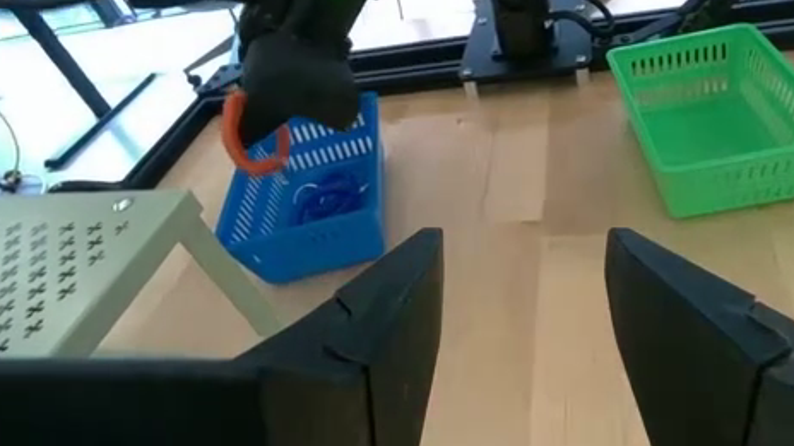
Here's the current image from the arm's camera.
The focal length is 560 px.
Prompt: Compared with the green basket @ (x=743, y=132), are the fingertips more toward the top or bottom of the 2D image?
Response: bottom

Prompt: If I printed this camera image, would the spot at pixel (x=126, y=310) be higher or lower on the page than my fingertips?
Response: lower

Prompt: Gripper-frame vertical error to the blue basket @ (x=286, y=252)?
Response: down: 5.3 inches

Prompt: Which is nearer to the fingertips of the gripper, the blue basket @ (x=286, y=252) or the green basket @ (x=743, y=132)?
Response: the blue basket

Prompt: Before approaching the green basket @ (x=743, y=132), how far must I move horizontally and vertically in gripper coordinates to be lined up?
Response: right: 7.7 inches and down: 2.8 inches

